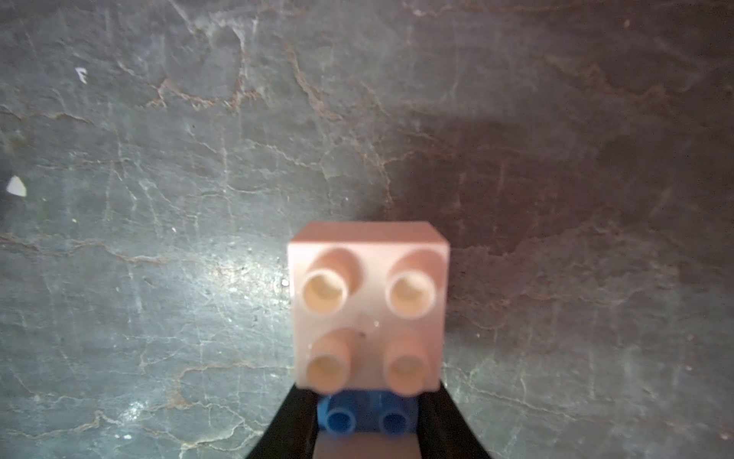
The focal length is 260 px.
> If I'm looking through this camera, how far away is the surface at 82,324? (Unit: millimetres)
The camera sees the surface at 82,324 at a depth of 127 millimetres.
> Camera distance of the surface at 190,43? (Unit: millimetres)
The surface at 190,43 has a depth from the camera of 99 millimetres.
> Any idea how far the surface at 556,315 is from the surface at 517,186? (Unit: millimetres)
As the crow flies, the surface at 556,315 to the surface at 517,186 is 57 millimetres.
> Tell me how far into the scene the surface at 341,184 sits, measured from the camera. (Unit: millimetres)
The distance from the camera to the surface at 341,184 is 107 millimetres.
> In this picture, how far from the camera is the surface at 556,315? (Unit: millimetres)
The camera sees the surface at 556,315 at a depth of 113 millimetres.
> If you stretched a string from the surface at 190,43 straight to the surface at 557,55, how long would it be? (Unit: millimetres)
A straight line from the surface at 190,43 to the surface at 557,55 would be 138 millimetres long.
